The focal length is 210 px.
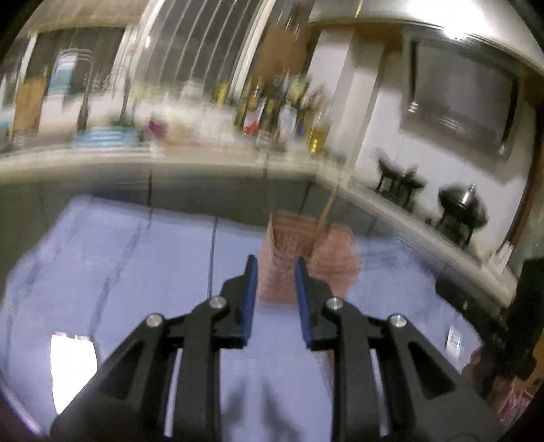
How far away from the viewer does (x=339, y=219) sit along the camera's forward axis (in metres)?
0.933

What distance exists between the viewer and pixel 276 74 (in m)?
1.092

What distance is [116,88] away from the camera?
2.138 feet

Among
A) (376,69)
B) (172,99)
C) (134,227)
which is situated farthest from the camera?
(376,69)

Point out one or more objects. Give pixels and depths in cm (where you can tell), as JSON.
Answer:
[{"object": "blue cloth", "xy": [136, 272], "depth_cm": 27.5}, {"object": "pink slotted basket", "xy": [326, 258]}, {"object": "lidded pot", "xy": [462, 207]}, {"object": "kitchen counter", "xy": [204, 163], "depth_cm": 62.6}]

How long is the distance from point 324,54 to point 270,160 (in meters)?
1.051

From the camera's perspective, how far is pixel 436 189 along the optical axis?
98.9 cm

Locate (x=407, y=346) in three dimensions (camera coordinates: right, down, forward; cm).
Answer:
(4.6, 4.6, 5.1)

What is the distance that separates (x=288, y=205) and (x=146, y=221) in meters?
0.694

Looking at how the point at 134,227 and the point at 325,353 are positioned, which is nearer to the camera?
the point at 325,353

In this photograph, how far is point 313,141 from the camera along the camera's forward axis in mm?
1175

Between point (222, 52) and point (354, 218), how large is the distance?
1.326 metres

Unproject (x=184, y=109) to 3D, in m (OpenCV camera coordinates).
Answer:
(-0.479, -0.553, 0.933)

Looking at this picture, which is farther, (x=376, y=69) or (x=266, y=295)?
(x=376, y=69)

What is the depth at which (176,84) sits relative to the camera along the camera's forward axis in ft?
3.036

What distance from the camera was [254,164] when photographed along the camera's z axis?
755 mm

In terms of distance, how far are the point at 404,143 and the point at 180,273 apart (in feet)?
4.523

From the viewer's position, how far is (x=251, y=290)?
9.6 cm
